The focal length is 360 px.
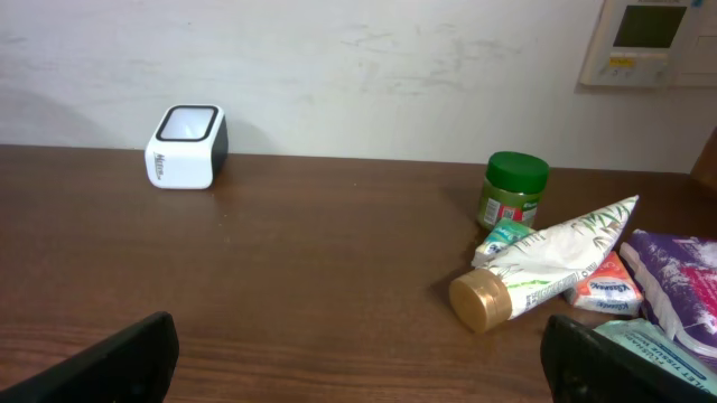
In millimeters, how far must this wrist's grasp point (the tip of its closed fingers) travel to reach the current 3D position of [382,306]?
246

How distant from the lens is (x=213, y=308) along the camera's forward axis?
32.4 centimetres

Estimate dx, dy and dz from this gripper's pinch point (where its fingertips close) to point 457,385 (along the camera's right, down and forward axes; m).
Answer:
(0.075, 0.101, 0.171)

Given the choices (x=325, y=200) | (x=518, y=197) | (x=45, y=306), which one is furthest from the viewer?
(x=325, y=200)

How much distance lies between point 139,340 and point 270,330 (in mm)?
239

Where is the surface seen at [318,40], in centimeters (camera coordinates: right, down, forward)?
(-5.4, -23.8, 54.1)

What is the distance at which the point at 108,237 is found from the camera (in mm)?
409

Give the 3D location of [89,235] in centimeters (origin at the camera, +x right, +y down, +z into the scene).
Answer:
(-30.4, 4.0, 41.2)

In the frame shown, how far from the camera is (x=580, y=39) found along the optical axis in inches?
20.67

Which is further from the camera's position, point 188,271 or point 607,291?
point 188,271

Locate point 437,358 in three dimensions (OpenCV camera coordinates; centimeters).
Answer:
(6.5, 12.5, 28.5)

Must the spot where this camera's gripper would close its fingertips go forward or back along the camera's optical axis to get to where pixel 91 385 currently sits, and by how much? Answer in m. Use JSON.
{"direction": "back", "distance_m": 0.028}

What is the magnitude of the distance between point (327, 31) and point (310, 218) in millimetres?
283

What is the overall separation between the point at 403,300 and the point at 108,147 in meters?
0.59

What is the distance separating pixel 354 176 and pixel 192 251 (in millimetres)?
264

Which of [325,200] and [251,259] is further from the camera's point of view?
[325,200]

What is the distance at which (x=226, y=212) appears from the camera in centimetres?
46.3

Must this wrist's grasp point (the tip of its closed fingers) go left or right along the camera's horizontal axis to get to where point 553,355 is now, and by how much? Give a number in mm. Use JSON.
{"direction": "right", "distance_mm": 49}

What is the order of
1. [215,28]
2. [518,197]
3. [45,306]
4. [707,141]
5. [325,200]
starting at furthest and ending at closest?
[707,141]
[215,28]
[325,200]
[518,197]
[45,306]

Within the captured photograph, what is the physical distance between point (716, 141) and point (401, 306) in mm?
622

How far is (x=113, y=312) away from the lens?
12.42 inches

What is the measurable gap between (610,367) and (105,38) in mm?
701

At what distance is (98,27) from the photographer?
0.54m

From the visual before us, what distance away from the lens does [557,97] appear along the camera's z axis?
0.57m

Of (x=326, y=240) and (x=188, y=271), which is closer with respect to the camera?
(x=188, y=271)

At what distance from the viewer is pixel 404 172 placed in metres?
0.58

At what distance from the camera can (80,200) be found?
478 mm
